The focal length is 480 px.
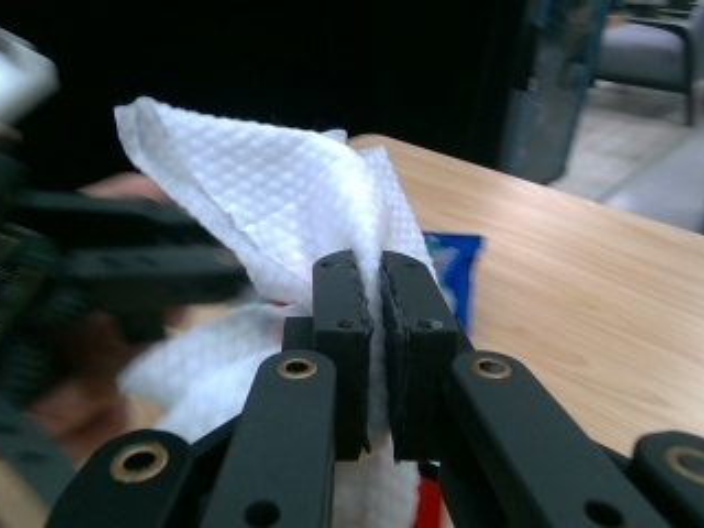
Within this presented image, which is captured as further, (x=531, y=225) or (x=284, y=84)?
(x=284, y=84)

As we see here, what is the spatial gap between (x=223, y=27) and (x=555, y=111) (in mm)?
1233

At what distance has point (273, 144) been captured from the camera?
0.448 feet

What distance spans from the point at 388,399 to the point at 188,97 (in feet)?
3.865

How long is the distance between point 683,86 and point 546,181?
1361 millimetres

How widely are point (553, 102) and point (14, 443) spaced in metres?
1.912

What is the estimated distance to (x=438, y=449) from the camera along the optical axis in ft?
0.255

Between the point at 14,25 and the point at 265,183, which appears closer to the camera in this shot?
the point at 265,183

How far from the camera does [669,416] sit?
291mm

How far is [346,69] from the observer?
1458 mm

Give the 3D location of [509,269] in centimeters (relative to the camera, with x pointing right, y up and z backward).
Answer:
(13.4, -0.5, -41.8)

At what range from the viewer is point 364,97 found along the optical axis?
1.549 metres

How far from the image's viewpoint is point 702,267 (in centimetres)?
42.4

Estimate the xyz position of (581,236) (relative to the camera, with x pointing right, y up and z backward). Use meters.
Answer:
(0.219, 0.026, -0.467)

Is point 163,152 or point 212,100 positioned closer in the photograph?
point 163,152

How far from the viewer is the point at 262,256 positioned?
131mm

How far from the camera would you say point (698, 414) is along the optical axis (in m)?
0.294
